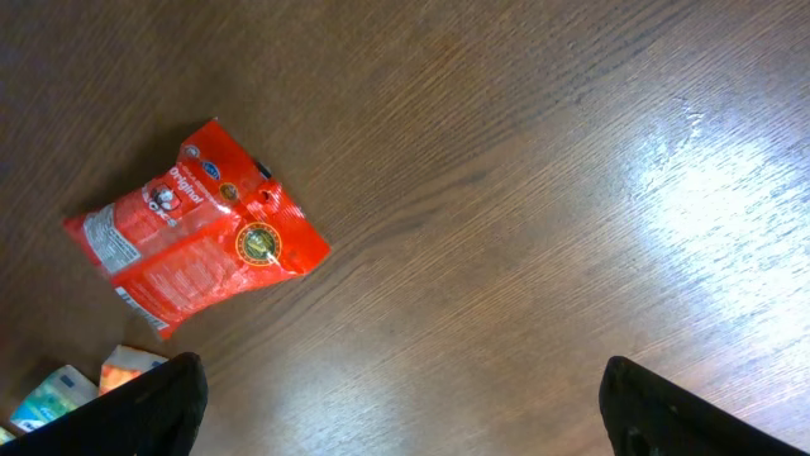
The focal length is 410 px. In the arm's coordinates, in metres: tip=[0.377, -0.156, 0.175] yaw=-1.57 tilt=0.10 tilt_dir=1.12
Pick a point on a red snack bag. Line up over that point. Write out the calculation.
Red snack bag: at (206, 236)
Spot straight below the gripper: (427, 174)
Error right in the picture ≈ -0.135 m
Error up in the picture ≈ -0.035 m
Picture right, in the arm's axes = (cos(yaw), sin(yaw)) = (cos(-1.57), sin(-1.57)) = (0.001, -1.000)
Picture up, in the arm's axes = (-sin(yaw), cos(yaw)) = (1.000, 0.001)
Move = error right × picture right + error up × picture up = -0.135 × (0.001, -1.000) + (-0.035) × (1.000, 0.001) = (-0.035, 0.135) m
Goal = tip + move = (0.377, -0.156) + (-0.035, 0.135) = (0.342, -0.021) m
Length of the move = √((-0.035)² + 0.135²) = 0.139 m
Lined up to begin with (within 0.02 m)? 0.139 ≥ 0.02, so no
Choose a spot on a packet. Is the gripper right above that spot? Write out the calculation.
Packet: at (66, 392)
Spot straight below the gripper: (427, 174)
Error right in the picture ≈ -0.303 m
Error up in the picture ≈ -0.197 m
Picture right, in the arm's axes = (cos(yaw), sin(yaw)) = (cos(-1.57), sin(-1.57)) = (0.001, -1.000)
Picture up, in the arm's axes = (-sin(yaw), cos(yaw)) = (1.000, 0.001)
Move = error right × picture right + error up × picture up = -0.303 × (0.001, -1.000) + (-0.197) × (1.000, 0.001) = (-0.197, 0.303) m
Goal = tip + move = (0.377, -0.156) + (-0.197, 0.303) = (0.180, 0.147) m
Length of the move = √((-0.197)² + 0.303²) = 0.361 m
Lined up (within 0.02 m)? 0.361 ≥ 0.02, so no
